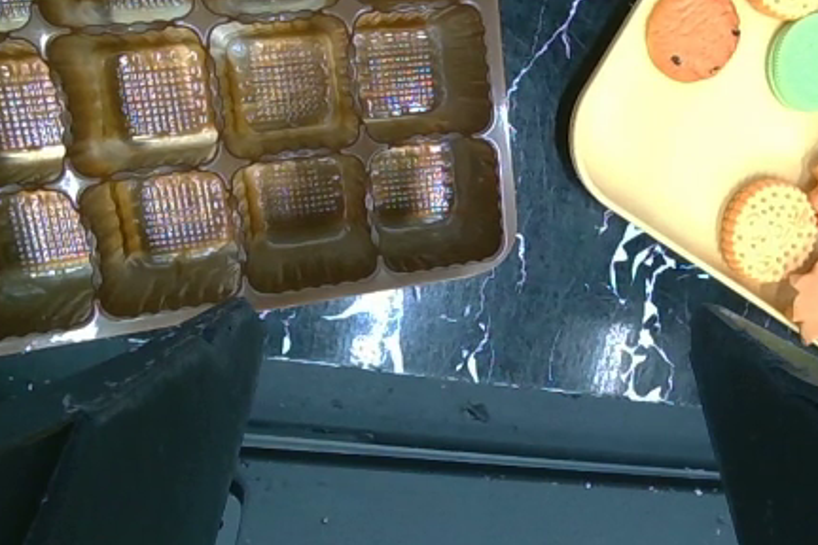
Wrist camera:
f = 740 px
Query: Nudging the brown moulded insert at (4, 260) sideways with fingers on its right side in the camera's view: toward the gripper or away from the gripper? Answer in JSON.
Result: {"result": "away from the gripper"}
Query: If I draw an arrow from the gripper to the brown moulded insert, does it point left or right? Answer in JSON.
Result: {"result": "left"}
